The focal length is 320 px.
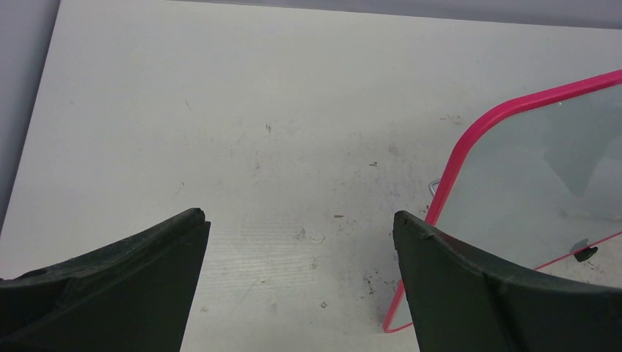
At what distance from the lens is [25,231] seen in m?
0.36

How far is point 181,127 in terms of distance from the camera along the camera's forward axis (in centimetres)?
42.6

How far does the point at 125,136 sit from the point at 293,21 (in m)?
0.31

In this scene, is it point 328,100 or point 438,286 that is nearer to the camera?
point 438,286

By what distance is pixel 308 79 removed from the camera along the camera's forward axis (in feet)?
1.57

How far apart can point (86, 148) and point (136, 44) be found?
6.79 inches

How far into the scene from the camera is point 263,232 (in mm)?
394

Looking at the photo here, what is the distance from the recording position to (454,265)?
8.4cm

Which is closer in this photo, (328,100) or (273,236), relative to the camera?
(273,236)

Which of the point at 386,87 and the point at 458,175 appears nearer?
the point at 458,175

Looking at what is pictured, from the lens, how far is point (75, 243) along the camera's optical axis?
1.188 feet

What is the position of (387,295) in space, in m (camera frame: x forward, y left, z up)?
(0.387, -0.096, -0.141)

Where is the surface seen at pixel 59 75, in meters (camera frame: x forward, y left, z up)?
(0.429, 0.341, 0.142)

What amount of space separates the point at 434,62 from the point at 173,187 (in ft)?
1.46

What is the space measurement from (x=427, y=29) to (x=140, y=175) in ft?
1.67

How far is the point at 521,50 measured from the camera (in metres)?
0.56

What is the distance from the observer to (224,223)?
0.39 meters
